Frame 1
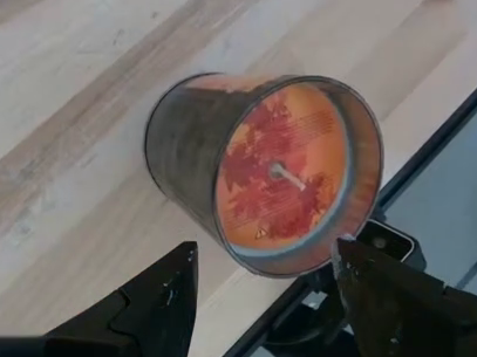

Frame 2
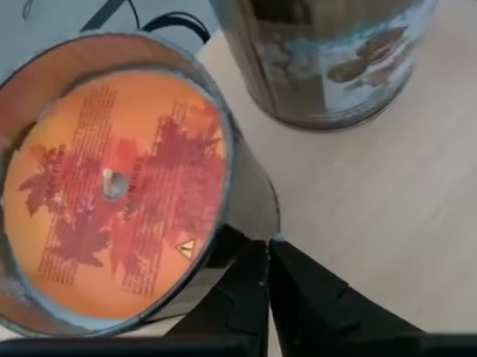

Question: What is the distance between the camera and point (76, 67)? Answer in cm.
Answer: Approx. 11.1 centimeters.

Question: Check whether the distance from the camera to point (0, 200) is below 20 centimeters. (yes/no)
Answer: Yes.

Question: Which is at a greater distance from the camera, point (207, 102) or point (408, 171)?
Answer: Point (408, 171).

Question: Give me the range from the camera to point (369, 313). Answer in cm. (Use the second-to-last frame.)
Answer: Approx. 8.5 centimeters.

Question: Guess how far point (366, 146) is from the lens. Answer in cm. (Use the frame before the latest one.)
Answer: Approx. 15.3 centimeters.

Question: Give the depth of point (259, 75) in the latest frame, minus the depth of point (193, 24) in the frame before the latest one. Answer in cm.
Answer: -6.3 centimeters.

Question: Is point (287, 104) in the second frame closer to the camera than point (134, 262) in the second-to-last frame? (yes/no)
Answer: Yes.

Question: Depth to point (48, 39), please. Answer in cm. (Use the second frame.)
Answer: Approx. 147.8 centimeters.

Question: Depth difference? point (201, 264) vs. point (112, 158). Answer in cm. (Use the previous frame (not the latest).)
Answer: Approx. 4.0 centimeters.

